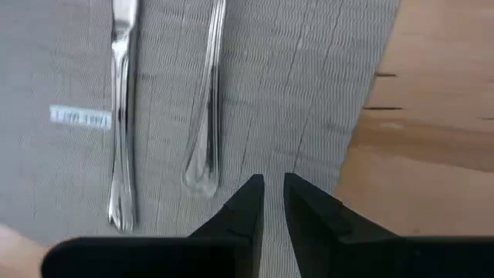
Could you work out the full three-part move from my fingertips to the small white tag at <80, 117>, in mm?
left 108 millimetres, up 18 millimetres and forward 44 millimetres
